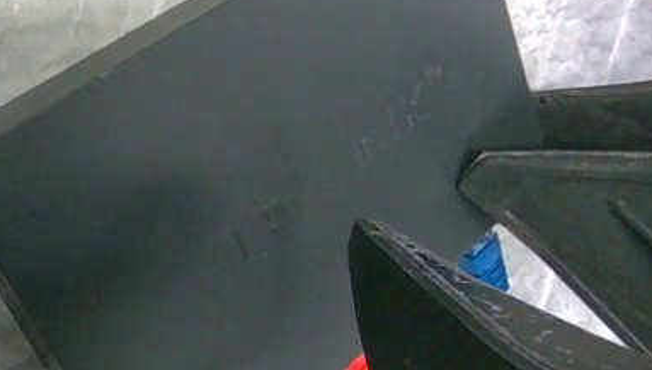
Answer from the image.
**Distance of the surface at (470, 353) relative to the surface at (332, 207)?**
about 9.4 cm

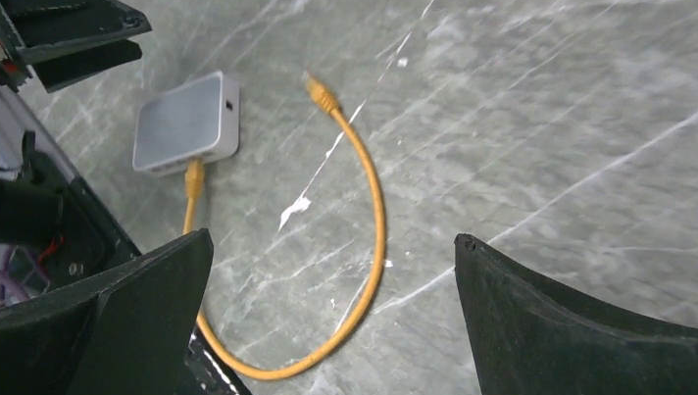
**Distance of the surface at (691, 163) relative to the surface at (439, 135)?**
about 13.4 cm

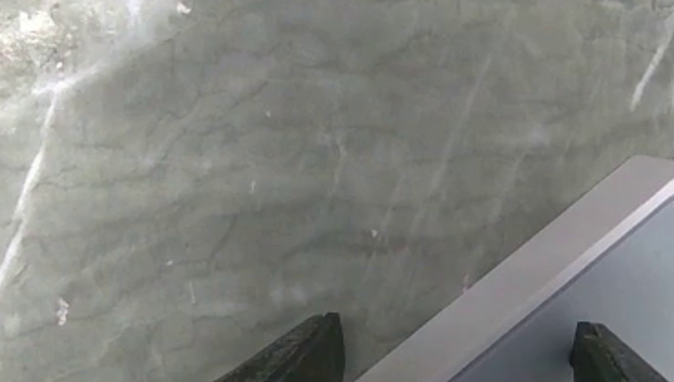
**Distance of the surface at (430, 364) relative to the surface at (536, 116)?**
about 5.6 cm

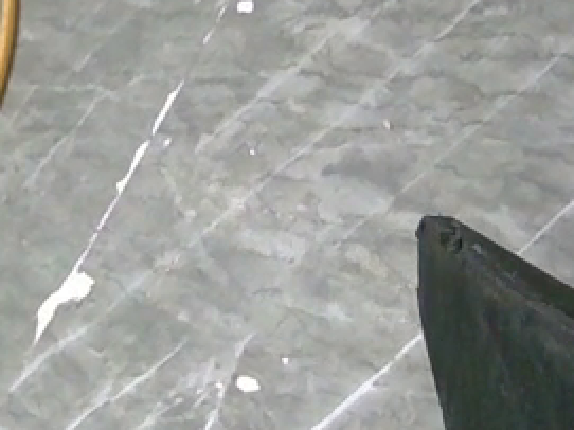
**Distance of the surface at (289, 62) relative to the surface at (323, 361)?**
about 10.9 cm

